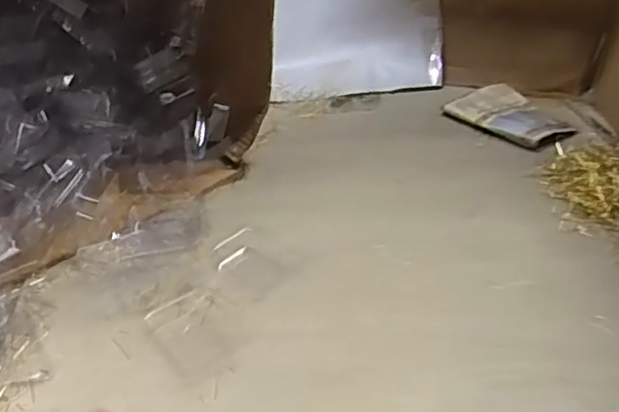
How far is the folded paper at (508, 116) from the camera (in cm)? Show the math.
Endpoints: (442, 108), (576, 131)
True span ≈ 19.5 cm
Span in pixels = sqrt((576 - 442)^2 + (131 - 108)^2) = 136 px
Focal length ≈ 620 px
Depth = focal length * true span / span in pixels = 620 * 19.5 / 136 = 88.9 cm
